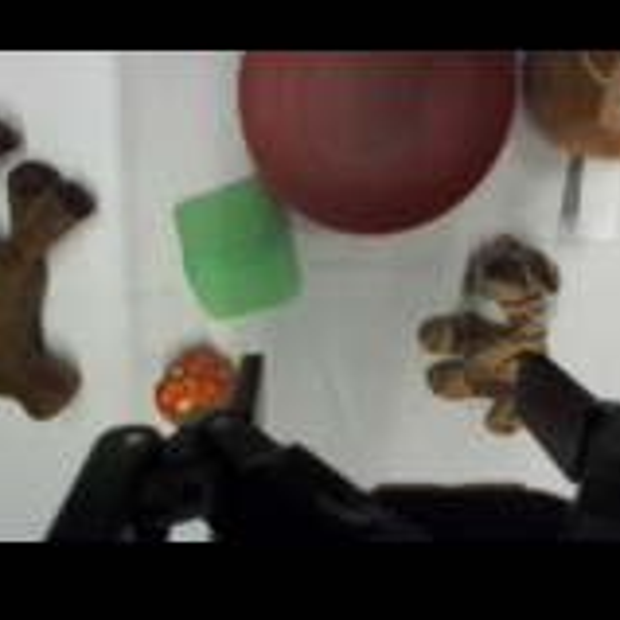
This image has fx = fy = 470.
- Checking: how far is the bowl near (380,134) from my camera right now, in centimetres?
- About 35 cm from the camera.
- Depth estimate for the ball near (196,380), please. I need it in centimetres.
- The ball near (196,380) sits about 36 cm away.
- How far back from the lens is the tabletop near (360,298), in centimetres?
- Roughly 39 cm from the viewpoint.
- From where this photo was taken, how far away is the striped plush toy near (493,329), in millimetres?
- Depth: 357 mm.
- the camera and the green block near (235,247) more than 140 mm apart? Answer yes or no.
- Yes
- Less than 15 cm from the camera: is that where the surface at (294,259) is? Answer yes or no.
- No
